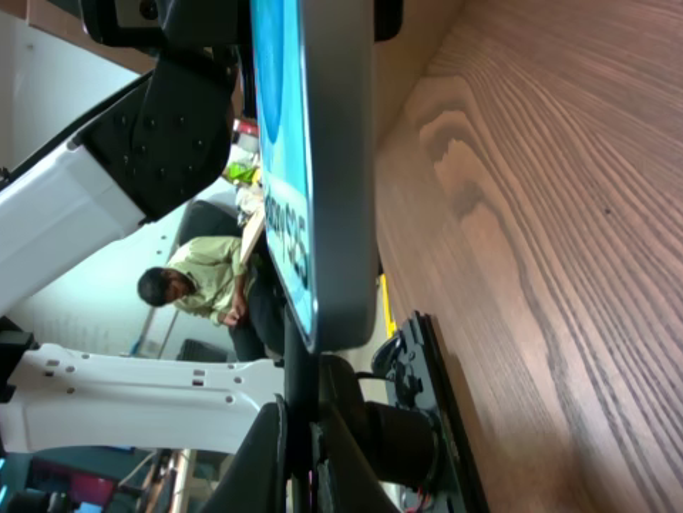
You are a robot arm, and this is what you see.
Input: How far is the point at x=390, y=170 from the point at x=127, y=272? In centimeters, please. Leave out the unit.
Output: 235.5
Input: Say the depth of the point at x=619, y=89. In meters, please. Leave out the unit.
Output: 0.377
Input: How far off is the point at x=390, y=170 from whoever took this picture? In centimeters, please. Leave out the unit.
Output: 72.2
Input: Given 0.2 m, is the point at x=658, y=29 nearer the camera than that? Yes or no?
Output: no
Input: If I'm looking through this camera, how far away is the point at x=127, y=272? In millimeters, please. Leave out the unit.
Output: 2638
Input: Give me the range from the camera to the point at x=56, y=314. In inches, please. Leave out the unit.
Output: 107.4
